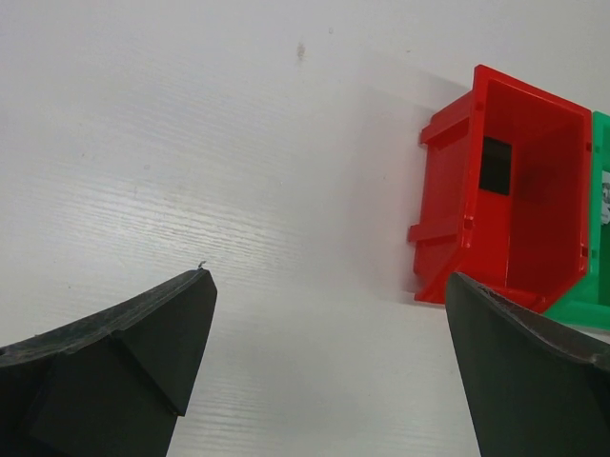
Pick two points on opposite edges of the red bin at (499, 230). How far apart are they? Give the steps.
Actual size ≈ 13.1 cm
Opposite edges: (425, 181), (589, 195)
Size in the image = sqrt((589 - 425)^2 + (195 - 181)^2) = 165 px
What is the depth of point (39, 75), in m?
0.272
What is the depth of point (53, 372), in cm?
6.9
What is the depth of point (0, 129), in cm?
26.0
